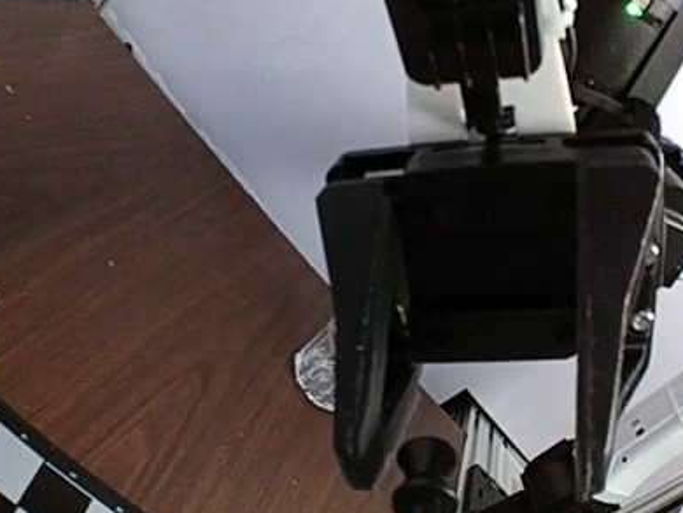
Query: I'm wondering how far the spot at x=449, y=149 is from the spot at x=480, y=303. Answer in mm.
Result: It comes to 49 millimetres.
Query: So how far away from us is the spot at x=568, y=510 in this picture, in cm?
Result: I'd say 45 centimetres.
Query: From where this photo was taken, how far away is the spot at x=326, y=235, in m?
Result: Estimated at 0.15 metres.
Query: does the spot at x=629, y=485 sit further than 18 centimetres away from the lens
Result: yes
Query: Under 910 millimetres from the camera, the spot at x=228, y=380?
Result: yes
